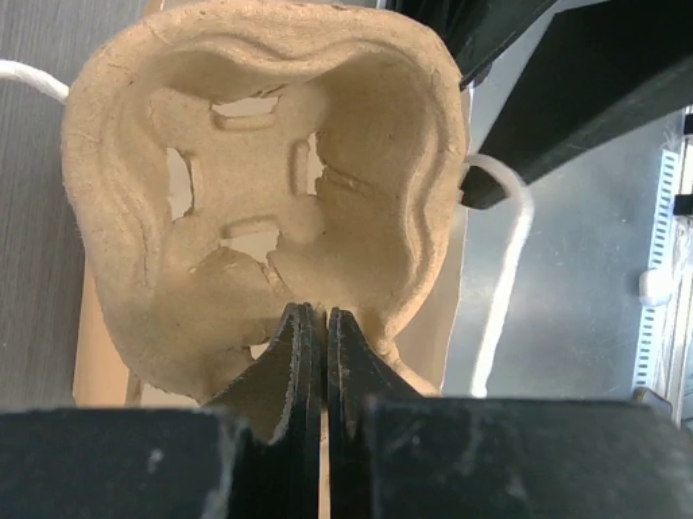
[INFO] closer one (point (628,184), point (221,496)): point (221,496)
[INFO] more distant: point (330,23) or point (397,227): point (397,227)
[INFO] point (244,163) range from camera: 16.0 centimetres
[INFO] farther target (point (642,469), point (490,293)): point (490,293)
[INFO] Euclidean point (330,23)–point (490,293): 49.2 centimetres
